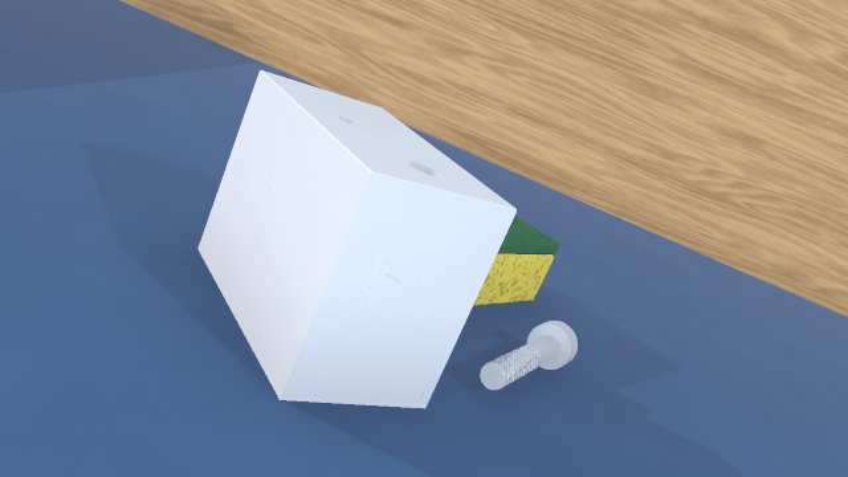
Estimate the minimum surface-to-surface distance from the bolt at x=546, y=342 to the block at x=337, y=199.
26 mm.
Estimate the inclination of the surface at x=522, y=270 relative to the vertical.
0°.
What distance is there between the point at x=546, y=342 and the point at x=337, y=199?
131 mm.
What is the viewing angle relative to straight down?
74°.
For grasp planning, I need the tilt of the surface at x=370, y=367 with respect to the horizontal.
90°.
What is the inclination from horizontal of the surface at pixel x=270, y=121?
90°.
